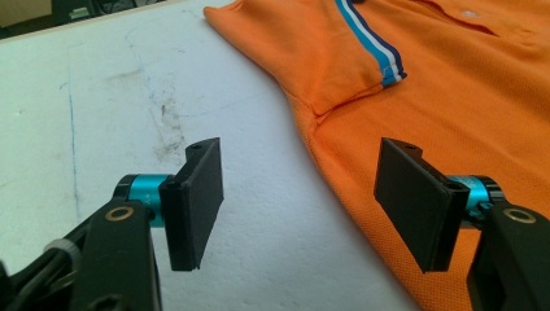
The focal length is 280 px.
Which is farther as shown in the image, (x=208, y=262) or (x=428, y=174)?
(x=208, y=262)

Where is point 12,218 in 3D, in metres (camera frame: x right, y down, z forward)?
(-0.131, 0.031, 0.139)

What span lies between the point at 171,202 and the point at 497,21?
0.293 meters

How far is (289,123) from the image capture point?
17.5 cm

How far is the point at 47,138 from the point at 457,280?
0.766ft

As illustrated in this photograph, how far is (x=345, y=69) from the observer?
0.187 meters

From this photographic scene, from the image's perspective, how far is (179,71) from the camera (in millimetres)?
221

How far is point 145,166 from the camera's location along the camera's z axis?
157 mm

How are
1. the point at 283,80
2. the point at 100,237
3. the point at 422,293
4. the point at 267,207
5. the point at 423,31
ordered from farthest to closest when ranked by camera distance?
the point at 423,31 > the point at 283,80 > the point at 267,207 > the point at 422,293 > the point at 100,237

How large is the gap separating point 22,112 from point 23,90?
32 millimetres

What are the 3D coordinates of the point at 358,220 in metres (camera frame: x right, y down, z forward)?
(0.037, 0.029, 0.125)

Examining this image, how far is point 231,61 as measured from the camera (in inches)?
8.92

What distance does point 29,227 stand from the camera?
135 millimetres

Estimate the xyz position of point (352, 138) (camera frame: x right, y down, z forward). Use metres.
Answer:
(0.043, -0.010, 0.159)

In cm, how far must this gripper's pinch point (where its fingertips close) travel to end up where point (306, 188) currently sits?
3.4

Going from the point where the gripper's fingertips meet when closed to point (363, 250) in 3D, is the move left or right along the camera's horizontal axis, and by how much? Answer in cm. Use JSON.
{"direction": "right", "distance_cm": 2.8}

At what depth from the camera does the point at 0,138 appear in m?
0.179

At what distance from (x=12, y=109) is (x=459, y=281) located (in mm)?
286

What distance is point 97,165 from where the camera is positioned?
160mm

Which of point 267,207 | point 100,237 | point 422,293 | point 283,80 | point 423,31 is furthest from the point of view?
point 423,31

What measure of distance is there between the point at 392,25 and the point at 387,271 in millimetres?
218

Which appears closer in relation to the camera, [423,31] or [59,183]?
[59,183]

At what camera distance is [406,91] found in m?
0.184

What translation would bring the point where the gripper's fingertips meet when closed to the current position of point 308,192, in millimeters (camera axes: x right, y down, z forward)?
(7, 16, 29)

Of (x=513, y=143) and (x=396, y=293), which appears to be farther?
(x=513, y=143)

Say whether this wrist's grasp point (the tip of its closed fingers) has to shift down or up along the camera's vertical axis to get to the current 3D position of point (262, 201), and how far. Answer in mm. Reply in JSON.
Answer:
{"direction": "down", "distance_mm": 21}

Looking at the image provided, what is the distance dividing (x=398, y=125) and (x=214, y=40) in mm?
175
